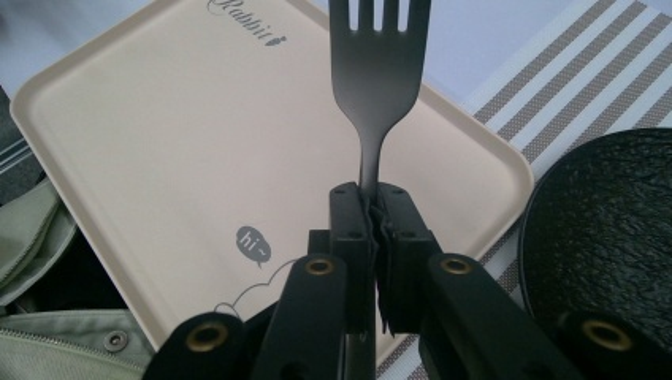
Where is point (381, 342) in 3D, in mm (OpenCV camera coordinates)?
(29, 93, 211)

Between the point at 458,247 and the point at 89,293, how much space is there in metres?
0.306

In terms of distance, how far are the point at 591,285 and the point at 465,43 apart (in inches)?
8.46

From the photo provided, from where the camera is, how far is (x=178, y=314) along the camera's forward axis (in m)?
0.231

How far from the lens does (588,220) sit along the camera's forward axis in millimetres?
222

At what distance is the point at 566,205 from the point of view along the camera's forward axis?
22.3 cm

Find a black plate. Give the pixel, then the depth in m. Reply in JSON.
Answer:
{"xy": [610, 230], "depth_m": 0.221}

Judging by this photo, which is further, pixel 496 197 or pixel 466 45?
pixel 466 45

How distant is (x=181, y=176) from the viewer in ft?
0.895

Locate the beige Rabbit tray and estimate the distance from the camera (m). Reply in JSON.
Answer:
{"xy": [167, 135], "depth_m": 0.289}

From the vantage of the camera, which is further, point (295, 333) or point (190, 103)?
point (190, 103)

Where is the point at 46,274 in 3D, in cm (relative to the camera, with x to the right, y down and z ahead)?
(-24.4, 7.1, 28.9)

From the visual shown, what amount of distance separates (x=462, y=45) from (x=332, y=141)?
0.488 feet

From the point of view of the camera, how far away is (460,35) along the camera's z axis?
1.006ft

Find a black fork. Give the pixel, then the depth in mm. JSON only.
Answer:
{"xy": [376, 78], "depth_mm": 102}

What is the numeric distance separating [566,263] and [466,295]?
194 mm

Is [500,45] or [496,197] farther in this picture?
[500,45]

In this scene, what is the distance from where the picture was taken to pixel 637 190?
0.228 m

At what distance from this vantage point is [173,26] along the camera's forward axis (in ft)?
1.122

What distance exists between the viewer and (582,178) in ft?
0.749
